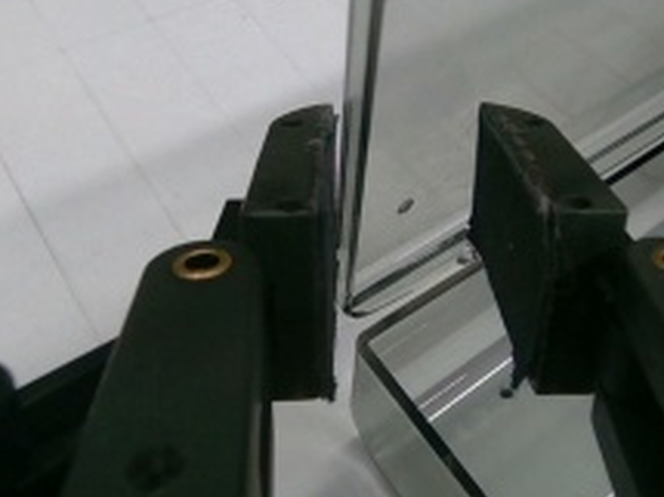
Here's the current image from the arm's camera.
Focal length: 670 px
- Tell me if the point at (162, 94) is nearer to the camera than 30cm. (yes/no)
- Yes
